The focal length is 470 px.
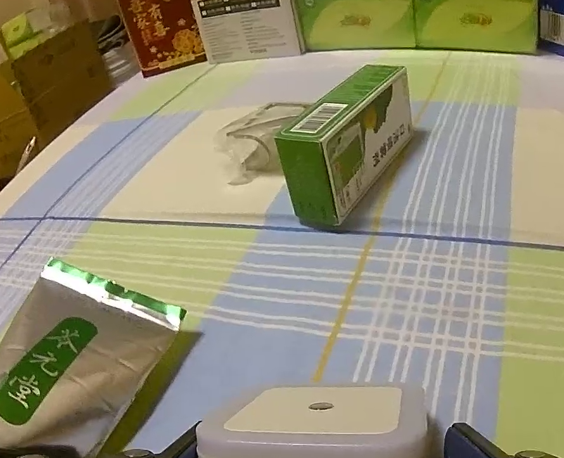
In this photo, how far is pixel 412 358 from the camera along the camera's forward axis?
0.611 feet

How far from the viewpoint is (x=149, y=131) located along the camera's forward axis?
45.5cm

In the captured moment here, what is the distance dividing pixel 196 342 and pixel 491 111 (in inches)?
11.00

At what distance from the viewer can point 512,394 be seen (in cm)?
16.0

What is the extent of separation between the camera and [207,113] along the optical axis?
0.45 metres

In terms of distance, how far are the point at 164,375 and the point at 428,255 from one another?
14.2 cm

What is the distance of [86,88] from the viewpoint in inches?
48.73

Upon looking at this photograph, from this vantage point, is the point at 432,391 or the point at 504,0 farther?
the point at 504,0

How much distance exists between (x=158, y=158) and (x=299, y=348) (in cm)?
25.4

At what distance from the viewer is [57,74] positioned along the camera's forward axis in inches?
43.74

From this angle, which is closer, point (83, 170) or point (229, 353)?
point (229, 353)

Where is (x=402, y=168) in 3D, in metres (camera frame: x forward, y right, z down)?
(0.300, 0.077, -0.041)

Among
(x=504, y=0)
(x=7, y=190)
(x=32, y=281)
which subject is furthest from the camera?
(x=7, y=190)

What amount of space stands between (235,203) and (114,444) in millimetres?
173

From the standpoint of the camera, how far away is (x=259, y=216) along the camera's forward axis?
11.54 inches

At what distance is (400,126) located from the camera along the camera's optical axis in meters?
0.30

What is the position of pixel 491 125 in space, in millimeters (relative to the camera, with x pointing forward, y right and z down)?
(324, 151, -82)
